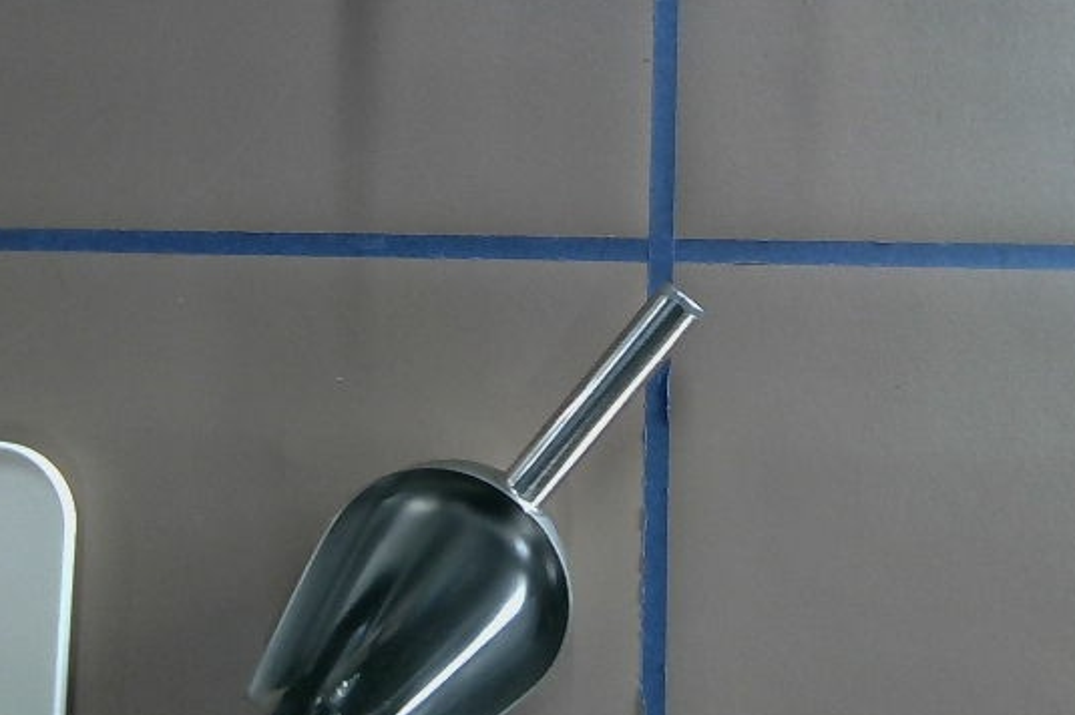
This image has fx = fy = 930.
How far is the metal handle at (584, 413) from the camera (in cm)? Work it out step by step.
True size ≈ 9.5 cm
Endpoints: (516, 494), (685, 295)
Size in the image = √((685 - 516)² + (494 - 295)²) = 261 px
Depth = focal length × true size / size in the image = 930 × 9.5 / 261 = 33.9 cm
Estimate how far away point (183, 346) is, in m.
0.398
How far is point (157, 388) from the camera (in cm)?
39.8
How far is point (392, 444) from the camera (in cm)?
39.0
